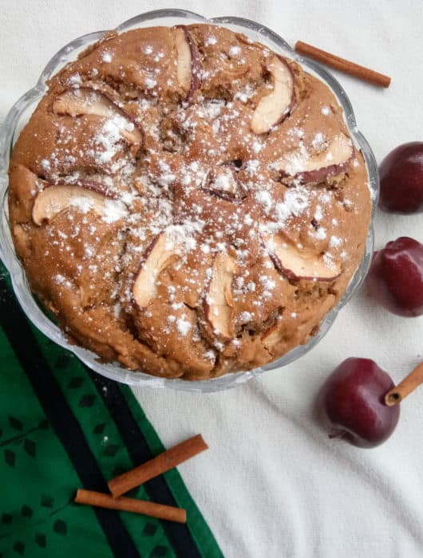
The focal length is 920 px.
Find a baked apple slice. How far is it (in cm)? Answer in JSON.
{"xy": [97, 108], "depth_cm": 54.4}
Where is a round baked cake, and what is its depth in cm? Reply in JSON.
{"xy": [187, 200], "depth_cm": 53.7}
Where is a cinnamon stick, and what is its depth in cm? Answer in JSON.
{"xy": [131, 505], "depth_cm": 65.4}
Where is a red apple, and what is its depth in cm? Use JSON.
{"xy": [358, 403], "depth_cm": 64.2}
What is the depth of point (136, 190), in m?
0.54
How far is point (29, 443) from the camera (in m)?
0.65
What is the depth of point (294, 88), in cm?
55.4
